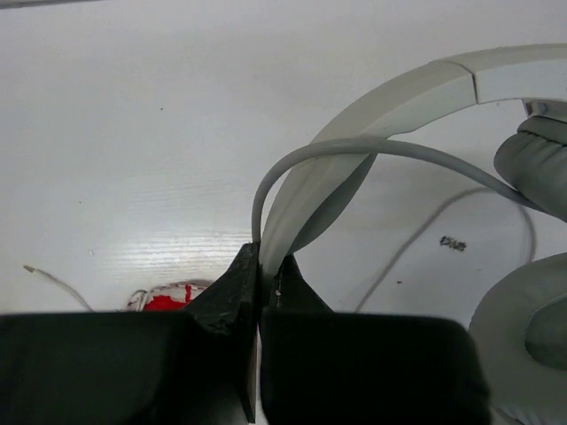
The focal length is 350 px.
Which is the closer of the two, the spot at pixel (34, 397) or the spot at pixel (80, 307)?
spot at pixel (34, 397)
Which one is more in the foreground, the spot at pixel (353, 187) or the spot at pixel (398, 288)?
spot at pixel (353, 187)
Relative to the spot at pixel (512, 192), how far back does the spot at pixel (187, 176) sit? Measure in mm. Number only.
265
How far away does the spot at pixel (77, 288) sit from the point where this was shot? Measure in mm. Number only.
369
